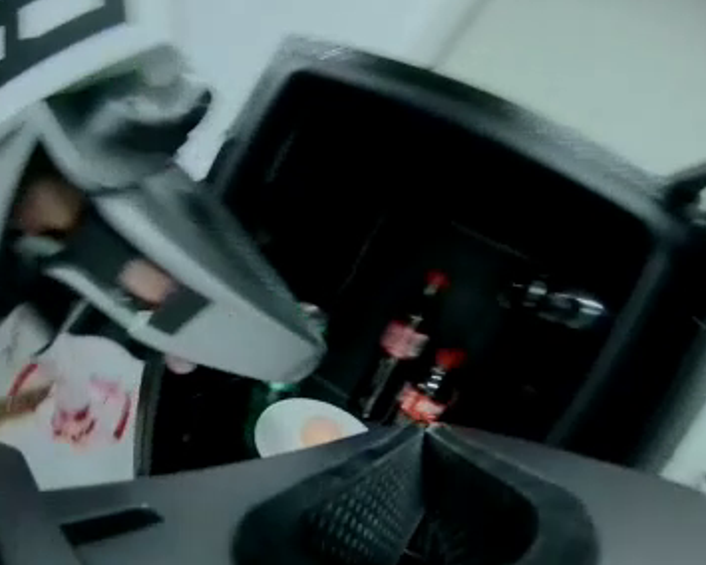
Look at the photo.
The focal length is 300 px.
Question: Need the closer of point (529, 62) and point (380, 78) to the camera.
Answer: point (380, 78)

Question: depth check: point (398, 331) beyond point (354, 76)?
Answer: yes

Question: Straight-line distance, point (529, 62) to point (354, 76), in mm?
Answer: 863

